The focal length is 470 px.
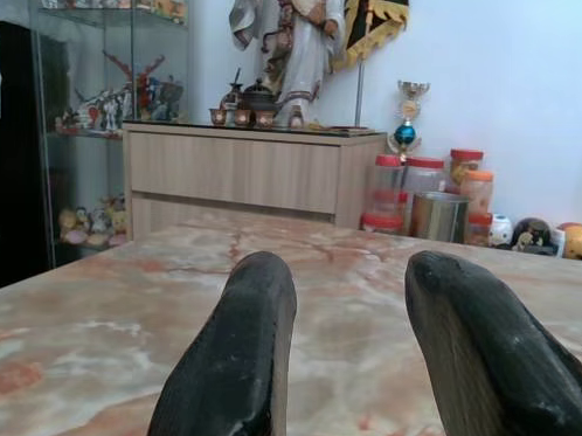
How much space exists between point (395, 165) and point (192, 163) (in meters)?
0.511

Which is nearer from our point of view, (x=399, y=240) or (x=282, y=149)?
(x=399, y=240)

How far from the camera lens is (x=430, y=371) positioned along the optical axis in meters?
0.094

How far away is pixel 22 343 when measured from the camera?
0.404 metres

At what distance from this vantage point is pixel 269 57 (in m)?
1.326

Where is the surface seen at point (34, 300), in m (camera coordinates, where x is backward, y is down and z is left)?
(-0.491, 0.087, 0.267)

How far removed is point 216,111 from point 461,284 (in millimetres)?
1134

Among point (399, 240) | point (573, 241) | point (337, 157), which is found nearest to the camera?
point (399, 240)

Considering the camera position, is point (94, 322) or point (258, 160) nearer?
point (94, 322)

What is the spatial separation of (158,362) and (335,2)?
1232 mm

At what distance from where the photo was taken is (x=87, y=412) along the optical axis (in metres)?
0.317

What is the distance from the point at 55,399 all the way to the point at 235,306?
1.055 ft

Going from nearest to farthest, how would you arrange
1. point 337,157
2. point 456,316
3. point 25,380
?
point 456,316
point 25,380
point 337,157

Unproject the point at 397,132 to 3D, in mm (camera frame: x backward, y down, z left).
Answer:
(-1486, -265, -336)

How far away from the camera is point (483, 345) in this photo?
66 mm

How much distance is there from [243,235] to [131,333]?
0.383 metres

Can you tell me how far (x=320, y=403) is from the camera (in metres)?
0.340

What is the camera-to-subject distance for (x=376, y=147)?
132.6cm

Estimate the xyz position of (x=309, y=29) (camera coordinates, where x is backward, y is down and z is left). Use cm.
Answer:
(-131.2, -51.4, -5.0)

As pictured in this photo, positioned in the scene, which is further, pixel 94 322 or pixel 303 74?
pixel 303 74

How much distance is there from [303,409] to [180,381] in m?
0.293

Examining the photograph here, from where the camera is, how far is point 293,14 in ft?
4.233

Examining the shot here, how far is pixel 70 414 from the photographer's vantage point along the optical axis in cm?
31.4
